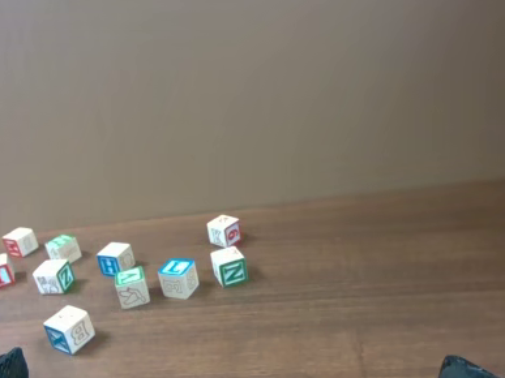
**Question:** If the gripper slid straight sideways into the green-lettered cube at column 55, row 273, which side of the green-lettered cube at column 55, row 273, as the camera sees it, would take the hit, left or right?
A) right
B) left
**Answer:** A

**Question:** If the green-lettered cube at column 55, row 273 must end up exactly halfway across the photo, which way does it travel, left or right?
A) right
B) left
**Answer:** A

